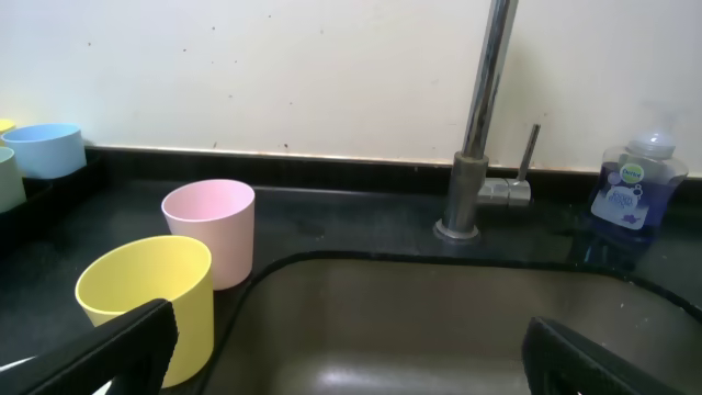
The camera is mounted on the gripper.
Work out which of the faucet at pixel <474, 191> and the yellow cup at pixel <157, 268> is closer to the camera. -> the yellow cup
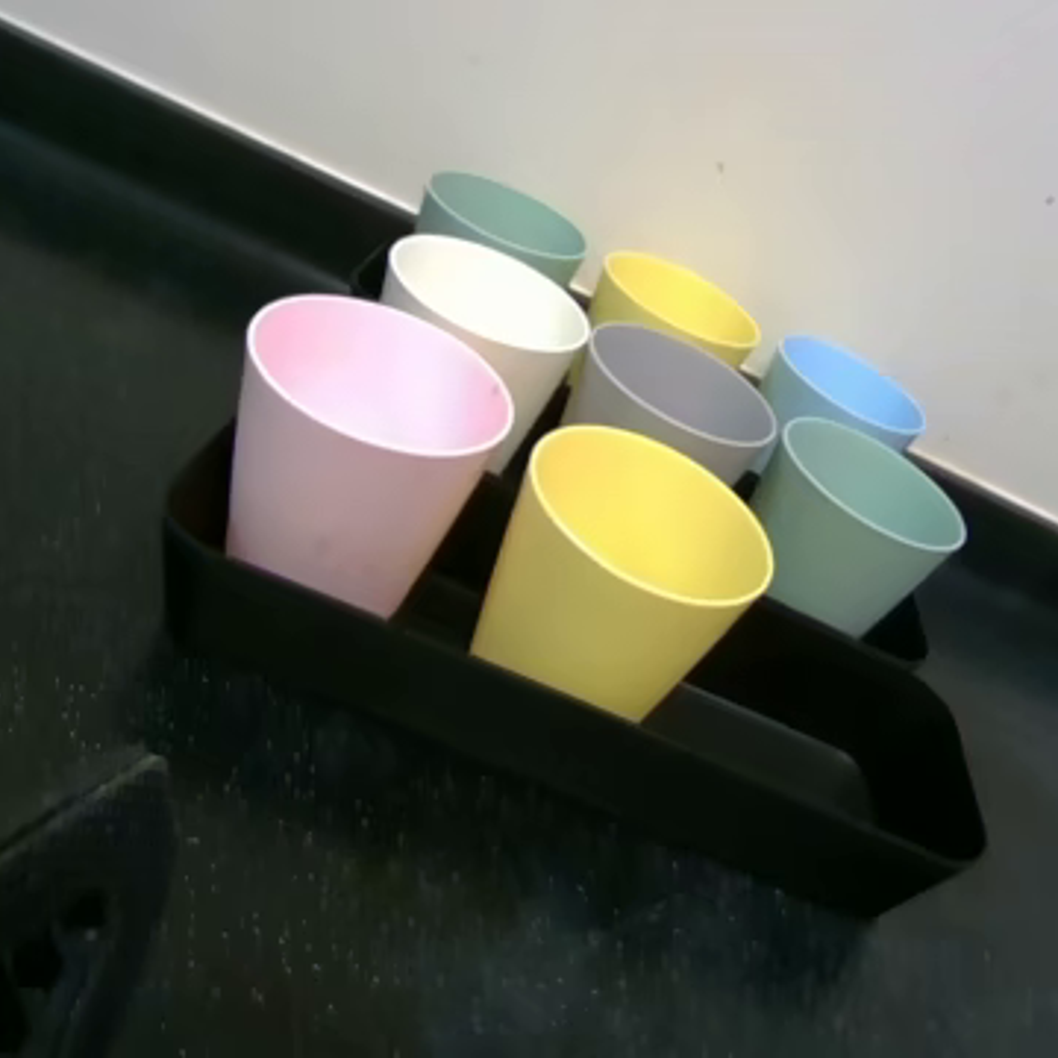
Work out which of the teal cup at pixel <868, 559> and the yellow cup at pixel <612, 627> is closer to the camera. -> the yellow cup
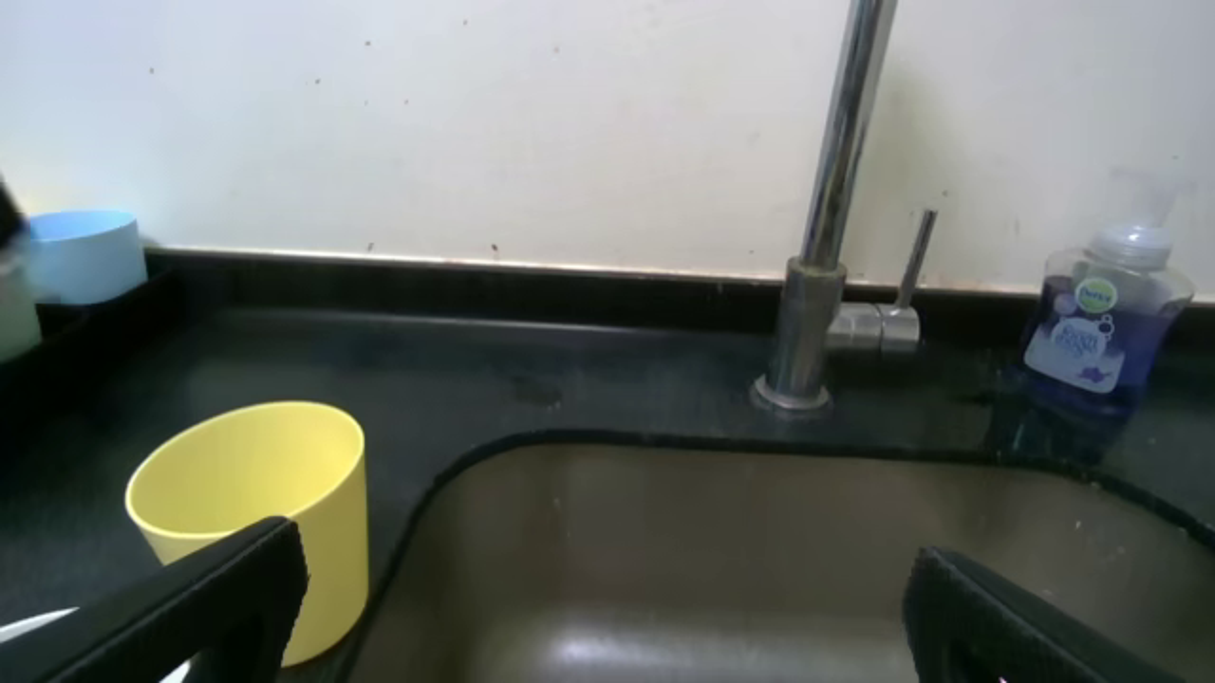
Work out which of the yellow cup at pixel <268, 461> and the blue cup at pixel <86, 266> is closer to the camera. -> the yellow cup
